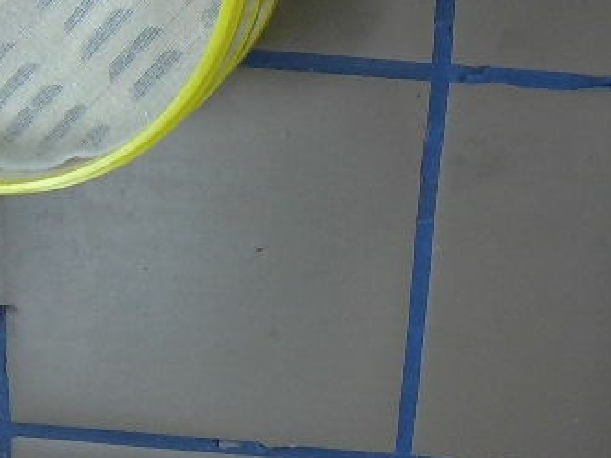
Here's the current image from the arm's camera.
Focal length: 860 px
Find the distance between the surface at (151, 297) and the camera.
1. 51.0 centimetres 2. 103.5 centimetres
1. 51.0 centimetres
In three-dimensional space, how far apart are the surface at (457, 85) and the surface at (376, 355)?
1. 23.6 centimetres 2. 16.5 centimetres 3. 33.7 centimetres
2. 16.5 centimetres
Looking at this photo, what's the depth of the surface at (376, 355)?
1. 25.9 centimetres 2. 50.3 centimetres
2. 50.3 centimetres
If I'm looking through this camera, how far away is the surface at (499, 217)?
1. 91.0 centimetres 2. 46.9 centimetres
2. 46.9 centimetres
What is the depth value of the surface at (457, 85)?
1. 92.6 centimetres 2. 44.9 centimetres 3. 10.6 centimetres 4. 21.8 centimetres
2. 44.9 centimetres
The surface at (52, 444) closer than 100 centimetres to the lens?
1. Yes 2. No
1. Yes
